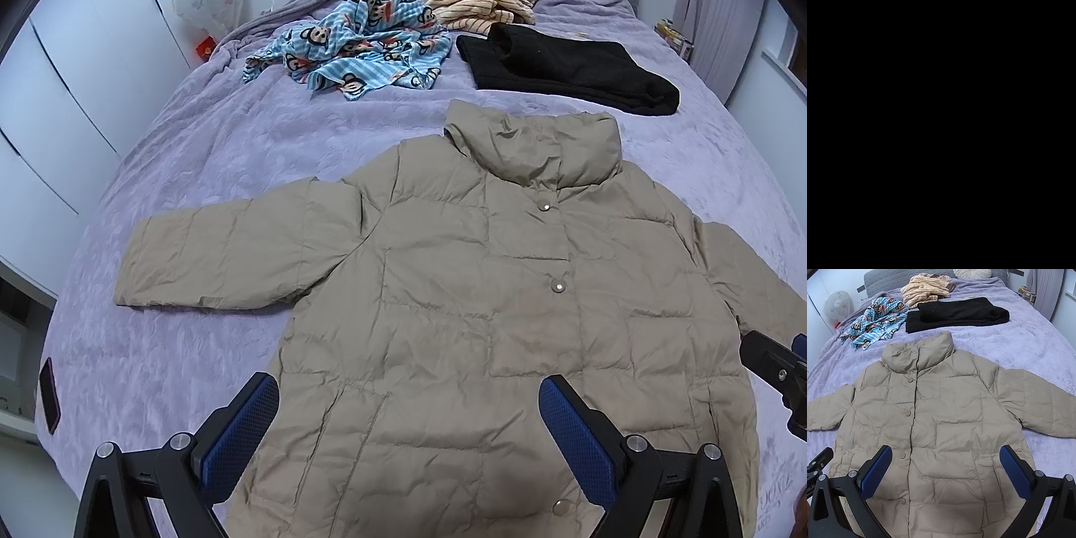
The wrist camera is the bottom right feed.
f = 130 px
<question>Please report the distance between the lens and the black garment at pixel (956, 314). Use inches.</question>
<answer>Depth: 19 inches.</answer>
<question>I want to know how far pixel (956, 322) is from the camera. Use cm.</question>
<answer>47 centimeters from the camera.</answer>
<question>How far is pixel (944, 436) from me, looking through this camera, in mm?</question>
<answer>259 millimeters.</answer>
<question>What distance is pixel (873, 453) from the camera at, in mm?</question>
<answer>Roughly 255 millimeters.</answer>
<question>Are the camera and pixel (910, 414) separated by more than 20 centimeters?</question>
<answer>yep</answer>
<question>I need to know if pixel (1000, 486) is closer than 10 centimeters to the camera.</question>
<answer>nope</answer>
